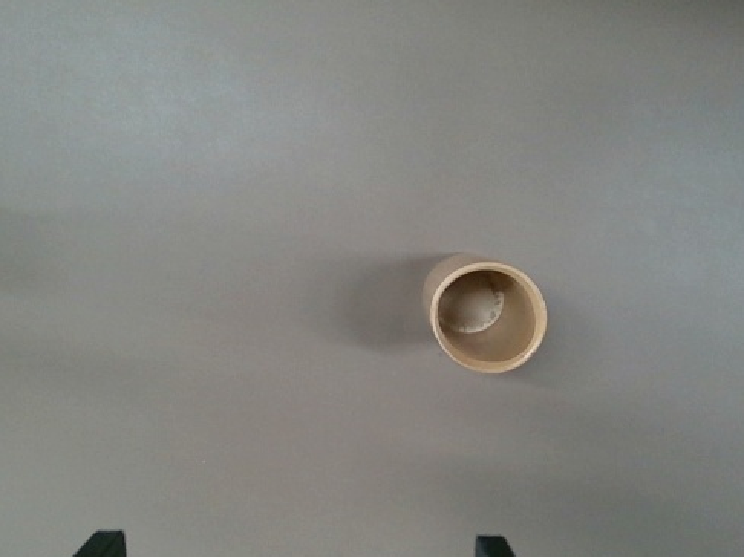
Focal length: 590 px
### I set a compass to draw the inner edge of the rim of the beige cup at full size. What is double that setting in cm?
7.5

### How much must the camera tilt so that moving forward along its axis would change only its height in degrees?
6

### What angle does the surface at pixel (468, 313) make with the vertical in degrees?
87

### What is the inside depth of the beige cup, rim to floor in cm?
11.8

